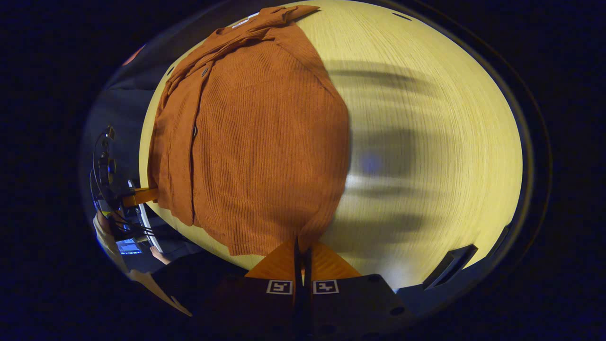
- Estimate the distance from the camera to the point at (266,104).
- 13.4 centimeters
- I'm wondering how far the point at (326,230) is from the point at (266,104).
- 14.8 centimeters
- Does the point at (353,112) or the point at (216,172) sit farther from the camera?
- The point at (216,172)
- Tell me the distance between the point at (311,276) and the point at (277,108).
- 15.6 centimeters
